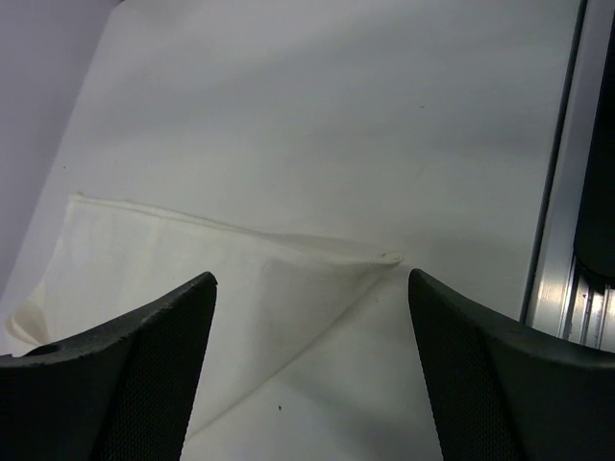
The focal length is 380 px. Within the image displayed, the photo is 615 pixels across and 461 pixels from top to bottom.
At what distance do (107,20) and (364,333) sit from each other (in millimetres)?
769

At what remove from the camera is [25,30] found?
0.589 metres

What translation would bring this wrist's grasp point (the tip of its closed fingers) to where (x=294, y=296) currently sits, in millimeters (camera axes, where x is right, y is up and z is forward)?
(-8, -14, 43)

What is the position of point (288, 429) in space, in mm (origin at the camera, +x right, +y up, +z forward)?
(-11, -90, 171)

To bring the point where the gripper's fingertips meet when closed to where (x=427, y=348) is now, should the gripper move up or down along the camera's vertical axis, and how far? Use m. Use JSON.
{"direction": "down", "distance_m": 0.020}

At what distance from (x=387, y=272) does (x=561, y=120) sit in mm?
86

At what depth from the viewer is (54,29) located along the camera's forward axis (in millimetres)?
615

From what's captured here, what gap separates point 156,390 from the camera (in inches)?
3.70

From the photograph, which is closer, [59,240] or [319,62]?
[319,62]

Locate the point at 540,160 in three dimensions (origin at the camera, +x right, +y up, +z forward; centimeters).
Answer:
(8.3, 2.6, 13.5)

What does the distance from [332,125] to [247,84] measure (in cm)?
10.7

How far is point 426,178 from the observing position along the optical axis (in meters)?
0.163

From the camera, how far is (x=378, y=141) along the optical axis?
0.186 meters

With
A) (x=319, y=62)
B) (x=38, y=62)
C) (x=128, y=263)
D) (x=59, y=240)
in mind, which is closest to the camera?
(x=319, y=62)

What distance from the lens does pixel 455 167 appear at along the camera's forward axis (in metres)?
0.156

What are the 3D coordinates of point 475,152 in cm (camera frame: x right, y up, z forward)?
(6.6, 3.2, 15.2)

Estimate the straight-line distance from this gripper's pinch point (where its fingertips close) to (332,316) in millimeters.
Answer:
34

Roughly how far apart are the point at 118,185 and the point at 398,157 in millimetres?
321

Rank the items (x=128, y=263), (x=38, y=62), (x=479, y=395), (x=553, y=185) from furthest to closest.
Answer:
(x=38, y=62) → (x=128, y=263) → (x=553, y=185) → (x=479, y=395)

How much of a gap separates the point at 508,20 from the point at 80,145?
555 millimetres

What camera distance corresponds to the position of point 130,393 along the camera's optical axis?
0.265 ft

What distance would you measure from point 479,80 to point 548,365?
0.136m

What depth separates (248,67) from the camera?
28.8cm

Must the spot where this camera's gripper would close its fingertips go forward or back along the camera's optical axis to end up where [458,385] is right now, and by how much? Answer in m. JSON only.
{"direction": "back", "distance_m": 0.051}

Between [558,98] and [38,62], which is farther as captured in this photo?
[38,62]

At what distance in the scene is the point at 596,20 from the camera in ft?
0.444

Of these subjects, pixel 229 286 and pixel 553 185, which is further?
pixel 229 286
